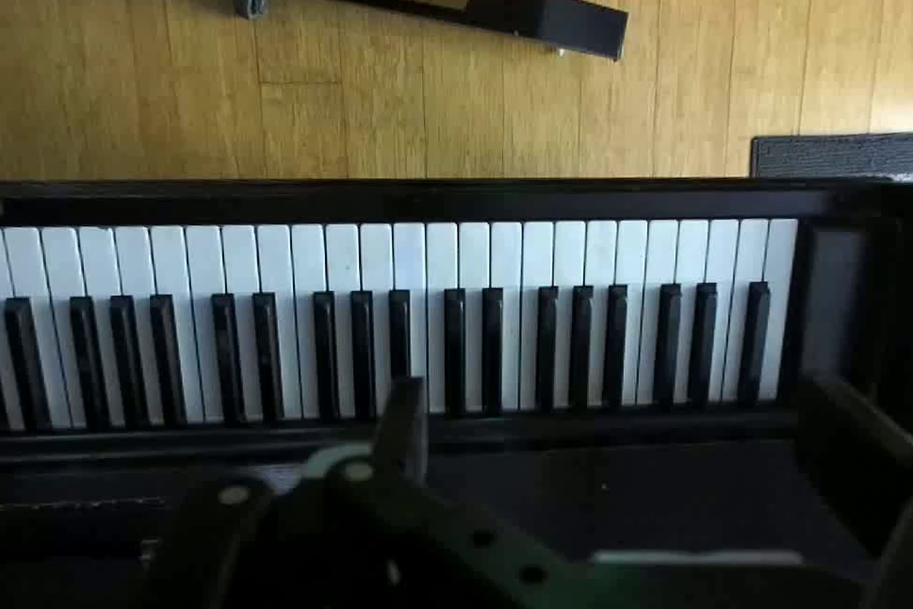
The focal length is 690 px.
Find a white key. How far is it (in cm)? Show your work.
Pixel: (752, 234)
Edges: (732, 401), (754, 220)
Size in pixels = √((754 − 732)² + (401 − 220)²) = 182 px
Real size ≈ 14.4 cm
Depth = focal length × real size ÷ size in pixels = 690 × 14.4 ÷ 182 = 54.6 cm
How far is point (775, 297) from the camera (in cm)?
53.6
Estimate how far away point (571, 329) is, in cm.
52.2
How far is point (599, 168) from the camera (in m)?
1.237
